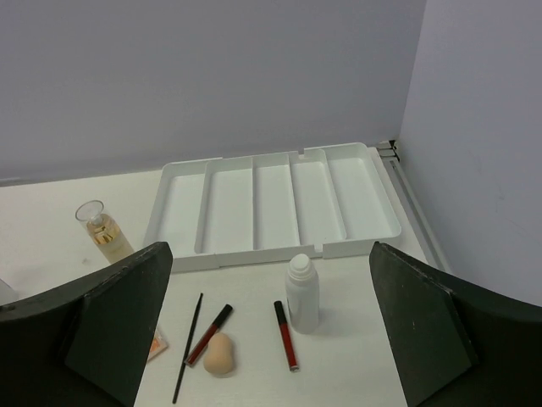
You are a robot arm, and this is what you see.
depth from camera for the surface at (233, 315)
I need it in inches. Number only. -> 20.5
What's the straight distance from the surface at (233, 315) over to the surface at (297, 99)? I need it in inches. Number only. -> 18.3
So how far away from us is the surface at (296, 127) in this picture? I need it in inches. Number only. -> 30.5
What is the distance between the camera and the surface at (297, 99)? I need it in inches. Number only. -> 28.5
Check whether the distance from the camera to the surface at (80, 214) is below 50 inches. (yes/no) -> Yes
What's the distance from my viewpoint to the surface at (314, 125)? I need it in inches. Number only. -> 30.4
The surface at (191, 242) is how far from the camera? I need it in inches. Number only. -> 24.8
